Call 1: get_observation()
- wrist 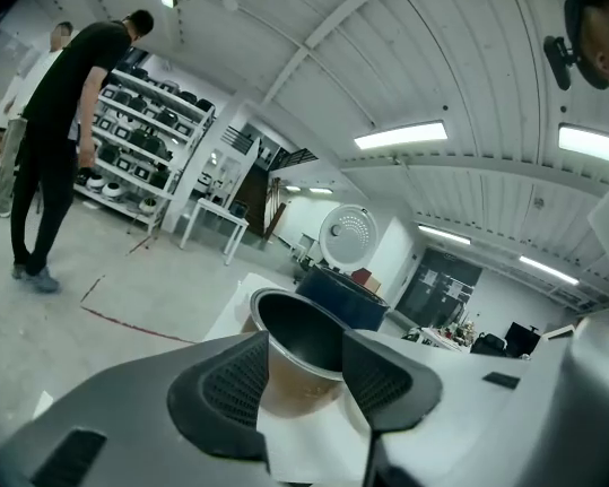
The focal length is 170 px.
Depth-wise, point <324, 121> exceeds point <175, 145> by 0.58 metres.
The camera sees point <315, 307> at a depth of 0.35 metres.
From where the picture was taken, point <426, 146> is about 1.81 metres away.
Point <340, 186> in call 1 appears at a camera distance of 4.66 metres.
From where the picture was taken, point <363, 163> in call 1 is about 2.97 metres away.
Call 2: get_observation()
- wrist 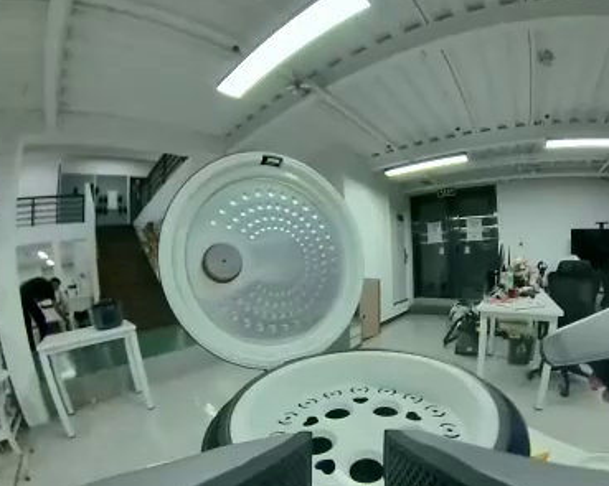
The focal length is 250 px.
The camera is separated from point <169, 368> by 2.59 metres.
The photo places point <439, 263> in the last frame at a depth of 4.40 metres.
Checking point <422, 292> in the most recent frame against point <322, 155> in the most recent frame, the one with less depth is point <322, 155> in the most recent frame.
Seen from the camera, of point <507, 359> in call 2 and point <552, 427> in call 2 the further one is point <507, 359> in call 2.
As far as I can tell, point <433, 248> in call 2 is 4.49 metres from the camera.
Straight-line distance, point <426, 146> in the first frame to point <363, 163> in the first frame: 1.28 metres.
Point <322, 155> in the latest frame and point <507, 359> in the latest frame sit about 3.59 metres from each other.
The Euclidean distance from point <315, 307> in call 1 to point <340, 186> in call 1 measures 4.77 metres.
